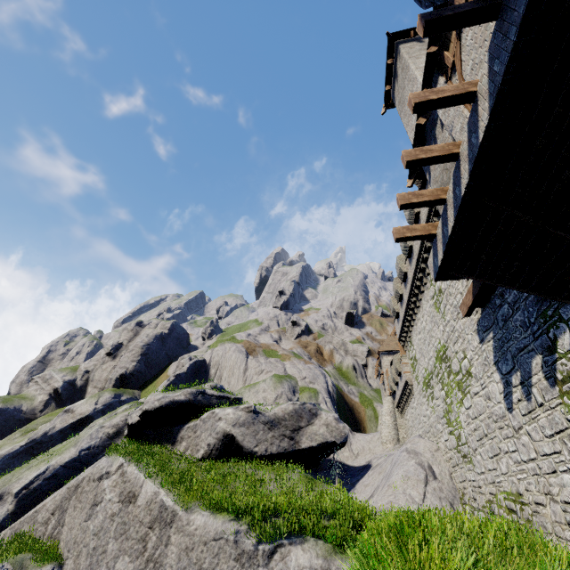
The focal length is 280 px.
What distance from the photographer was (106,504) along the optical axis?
59.3 feet

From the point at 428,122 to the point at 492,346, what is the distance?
9790 millimetres

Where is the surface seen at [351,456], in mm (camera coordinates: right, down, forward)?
(7559, 19532, 32469)

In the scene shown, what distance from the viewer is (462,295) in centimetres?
1399

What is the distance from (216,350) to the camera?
5497 cm

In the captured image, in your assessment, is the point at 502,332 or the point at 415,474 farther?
the point at 415,474

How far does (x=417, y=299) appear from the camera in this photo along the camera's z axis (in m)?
22.1

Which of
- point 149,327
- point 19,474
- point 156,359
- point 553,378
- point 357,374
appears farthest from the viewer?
point 149,327

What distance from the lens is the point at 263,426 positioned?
2416 centimetres

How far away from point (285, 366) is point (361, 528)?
37333 millimetres

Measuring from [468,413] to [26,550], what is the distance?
1117 inches

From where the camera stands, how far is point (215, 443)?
22.3 meters

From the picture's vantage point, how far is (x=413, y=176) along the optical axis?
13914 millimetres

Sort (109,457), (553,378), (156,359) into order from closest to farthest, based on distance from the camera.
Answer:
(553,378) < (109,457) < (156,359)

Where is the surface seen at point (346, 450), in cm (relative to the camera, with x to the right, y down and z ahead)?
(722, 1927, 3325)

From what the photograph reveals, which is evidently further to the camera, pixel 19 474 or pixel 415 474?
pixel 19 474

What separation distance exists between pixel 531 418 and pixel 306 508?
38.5ft

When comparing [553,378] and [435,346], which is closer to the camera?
[553,378]

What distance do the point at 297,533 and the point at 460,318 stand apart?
501 inches

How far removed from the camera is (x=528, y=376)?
9430 millimetres

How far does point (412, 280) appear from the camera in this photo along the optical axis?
21297 mm

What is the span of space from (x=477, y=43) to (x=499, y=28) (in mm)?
2935

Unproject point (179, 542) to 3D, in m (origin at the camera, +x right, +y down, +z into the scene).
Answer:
(-5.29, 12.91, 14.27)
